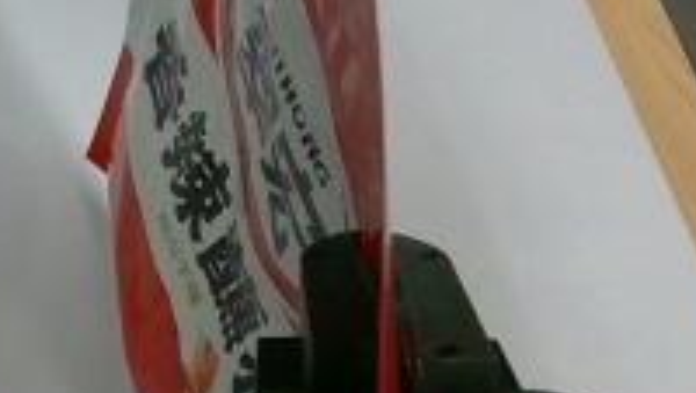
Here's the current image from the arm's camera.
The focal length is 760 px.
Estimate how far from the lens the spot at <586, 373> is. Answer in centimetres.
35.9 centimetres
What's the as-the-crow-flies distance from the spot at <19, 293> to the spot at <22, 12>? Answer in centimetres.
11.6 centimetres
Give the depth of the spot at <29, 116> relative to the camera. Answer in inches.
11.3 inches
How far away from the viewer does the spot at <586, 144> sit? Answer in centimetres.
40.5 centimetres
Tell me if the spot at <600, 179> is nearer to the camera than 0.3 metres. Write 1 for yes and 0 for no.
0
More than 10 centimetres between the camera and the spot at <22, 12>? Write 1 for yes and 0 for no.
1
